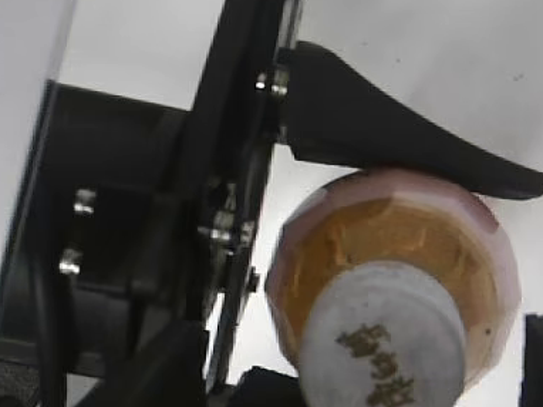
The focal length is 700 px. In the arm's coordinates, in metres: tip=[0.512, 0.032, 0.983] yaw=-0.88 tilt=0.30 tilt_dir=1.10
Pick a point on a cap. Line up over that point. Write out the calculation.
Cap: pixel (383, 353)
Where the gripper would land: (365, 372)
Gap right in the image: about 0.004 m
Gap up in the image: about 0.006 m
Image right, in the arm's axes = (cos(yaw), sin(yaw)) = (cos(-0.88), sin(-0.88)) = (0.637, -0.771)
Image up, in the arm's axes = (-sin(yaw), cos(yaw)) = (0.771, 0.637)
Move = gap right * image right + gap up * image up = 0.004 * (0.637, -0.771) + 0.006 * (0.771, 0.637) = (0.007, 0.001) m
Goal = tip + move = (0.512, 0.032) + (0.007, 0.001) = (0.519, 0.033) m
Distance to move = sqrt(0.007^2 + 0.001^2) = 0.007 m
Lined up already (within 0.02 m)? 0.007 < 0.02, so yes
